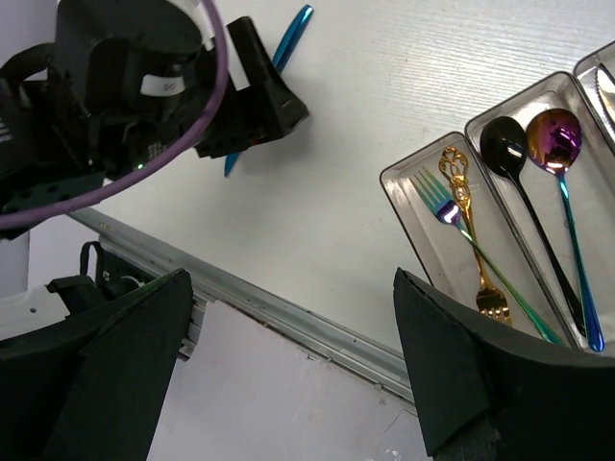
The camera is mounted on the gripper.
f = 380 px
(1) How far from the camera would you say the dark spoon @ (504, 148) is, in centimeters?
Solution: About 33.1 centimetres.
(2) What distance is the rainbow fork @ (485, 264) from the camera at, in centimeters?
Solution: About 36.1 centimetres.
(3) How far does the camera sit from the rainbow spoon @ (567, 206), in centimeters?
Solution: About 32.1 centimetres.
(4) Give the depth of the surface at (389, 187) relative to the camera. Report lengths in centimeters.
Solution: About 39.1 centimetres.
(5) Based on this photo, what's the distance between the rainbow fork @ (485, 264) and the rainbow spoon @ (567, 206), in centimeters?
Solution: About 8.5 centimetres.
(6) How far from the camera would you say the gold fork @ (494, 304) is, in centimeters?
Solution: About 35.9 centimetres.
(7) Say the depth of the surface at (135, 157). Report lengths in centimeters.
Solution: About 25.0 centimetres.
